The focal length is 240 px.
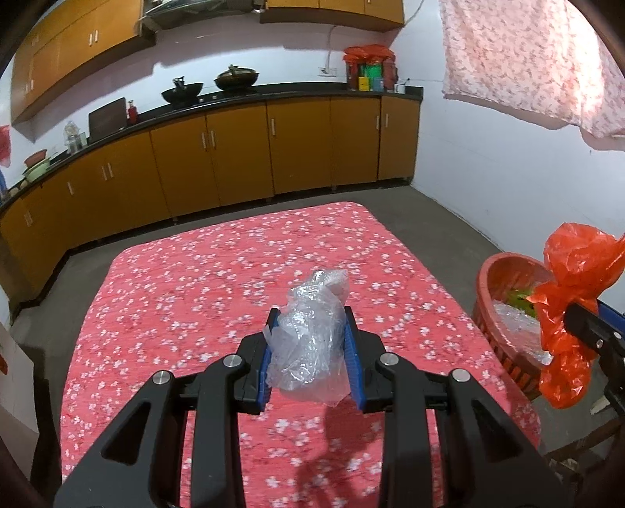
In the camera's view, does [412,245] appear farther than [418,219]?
No

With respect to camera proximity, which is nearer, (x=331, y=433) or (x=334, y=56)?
(x=331, y=433)

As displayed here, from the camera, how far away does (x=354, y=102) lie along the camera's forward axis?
136.5 cm

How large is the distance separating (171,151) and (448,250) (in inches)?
68.51

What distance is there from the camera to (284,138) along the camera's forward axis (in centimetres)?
140.2

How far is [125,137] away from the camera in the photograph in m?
1.03

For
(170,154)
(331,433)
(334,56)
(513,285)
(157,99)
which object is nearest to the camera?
(331,433)

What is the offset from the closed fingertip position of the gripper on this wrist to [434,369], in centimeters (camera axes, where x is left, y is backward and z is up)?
(-12.4, -7.1, -8.2)

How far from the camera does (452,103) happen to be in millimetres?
1172

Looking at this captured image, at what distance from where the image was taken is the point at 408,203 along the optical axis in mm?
1643

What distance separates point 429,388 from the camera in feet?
0.20

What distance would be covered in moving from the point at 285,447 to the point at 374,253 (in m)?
0.29

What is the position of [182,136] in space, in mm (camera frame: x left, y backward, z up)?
(792, -1188, 720)

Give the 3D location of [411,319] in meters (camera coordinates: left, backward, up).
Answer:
(-0.116, -0.258, -0.075)

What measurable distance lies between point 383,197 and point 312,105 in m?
0.83

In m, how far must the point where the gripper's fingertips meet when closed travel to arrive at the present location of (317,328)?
0.04

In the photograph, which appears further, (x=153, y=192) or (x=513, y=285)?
(x=153, y=192)

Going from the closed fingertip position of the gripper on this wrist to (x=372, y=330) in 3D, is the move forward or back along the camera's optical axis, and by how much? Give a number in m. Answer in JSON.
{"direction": "forward", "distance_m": 0.120}

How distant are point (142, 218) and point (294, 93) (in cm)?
131.7

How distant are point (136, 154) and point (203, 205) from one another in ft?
1.98

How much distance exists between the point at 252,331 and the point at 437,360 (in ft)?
0.67

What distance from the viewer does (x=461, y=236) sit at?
50.56 inches

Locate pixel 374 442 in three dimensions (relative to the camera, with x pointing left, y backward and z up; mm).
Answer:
(-52, -152, -157)

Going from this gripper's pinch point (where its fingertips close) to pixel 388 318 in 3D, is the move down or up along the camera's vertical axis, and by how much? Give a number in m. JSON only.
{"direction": "down", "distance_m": 0.039}

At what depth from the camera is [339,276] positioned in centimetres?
11.2

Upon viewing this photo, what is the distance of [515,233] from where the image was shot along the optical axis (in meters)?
1.01

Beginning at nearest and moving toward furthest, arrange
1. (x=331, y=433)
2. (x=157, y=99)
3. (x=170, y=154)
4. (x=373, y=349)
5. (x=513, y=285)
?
(x=373, y=349) < (x=331, y=433) < (x=513, y=285) < (x=170, y=154) < (x=157, y=99)
